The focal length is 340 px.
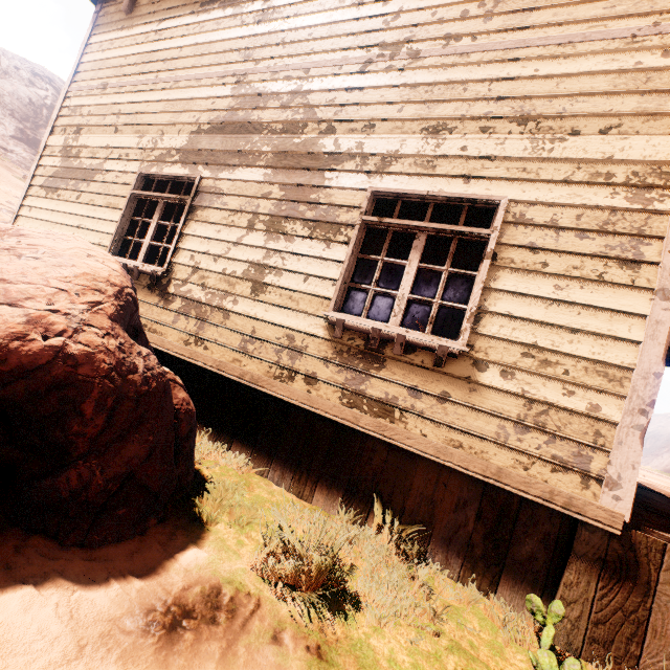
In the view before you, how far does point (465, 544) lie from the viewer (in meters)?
2.82

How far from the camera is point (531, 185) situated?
307 cm

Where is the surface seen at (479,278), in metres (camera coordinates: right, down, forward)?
(1.31, -0.51, 3.04)

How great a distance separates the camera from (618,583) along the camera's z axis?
2.33m

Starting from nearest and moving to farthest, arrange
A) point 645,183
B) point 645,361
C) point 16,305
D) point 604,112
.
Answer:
point 16,305
point 645,361
point 645,183
point 604,112

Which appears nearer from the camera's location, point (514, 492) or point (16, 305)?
point (16, 305)

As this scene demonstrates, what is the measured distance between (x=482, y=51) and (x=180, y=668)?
5.34m

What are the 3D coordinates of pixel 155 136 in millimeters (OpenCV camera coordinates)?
(-2876, -3178, 5367)

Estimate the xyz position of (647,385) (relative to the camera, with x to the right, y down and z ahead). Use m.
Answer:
(2.30, 0.37, 2.46)

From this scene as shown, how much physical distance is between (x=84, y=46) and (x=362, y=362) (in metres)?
8.92

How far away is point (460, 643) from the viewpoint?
211 cm

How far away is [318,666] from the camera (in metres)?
1.65

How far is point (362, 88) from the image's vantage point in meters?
4.00

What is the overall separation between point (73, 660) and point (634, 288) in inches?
158

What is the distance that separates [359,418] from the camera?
10.3ft

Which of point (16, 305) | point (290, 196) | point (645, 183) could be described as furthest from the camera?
point (290, 196)

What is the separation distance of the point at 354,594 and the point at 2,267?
10.0ft

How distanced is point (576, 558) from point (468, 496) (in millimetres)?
789

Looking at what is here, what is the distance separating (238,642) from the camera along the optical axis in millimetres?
1650

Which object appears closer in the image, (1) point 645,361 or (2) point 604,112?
(1) point 645,361

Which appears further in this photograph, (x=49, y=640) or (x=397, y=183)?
(x=397, y=183)

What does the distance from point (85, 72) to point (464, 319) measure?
8783mm

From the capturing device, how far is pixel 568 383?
268 cm
